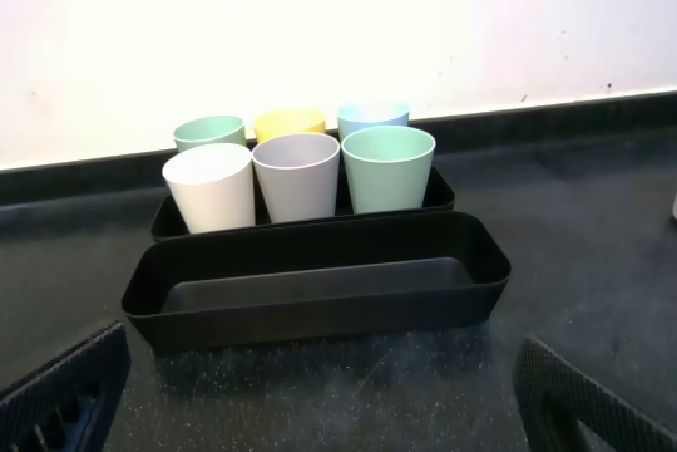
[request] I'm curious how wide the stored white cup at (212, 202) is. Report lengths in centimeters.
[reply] 6.3 centimeters
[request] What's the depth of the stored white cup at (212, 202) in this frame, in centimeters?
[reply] 32.7 centimeters
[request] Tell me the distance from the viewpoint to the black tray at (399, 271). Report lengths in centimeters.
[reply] 32.8 centimeters
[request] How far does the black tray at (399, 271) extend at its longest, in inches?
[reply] 10.3 inches
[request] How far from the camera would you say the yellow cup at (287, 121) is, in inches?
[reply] 16.2 inches
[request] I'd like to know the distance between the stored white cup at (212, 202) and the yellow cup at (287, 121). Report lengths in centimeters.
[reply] 13.5 centimeters
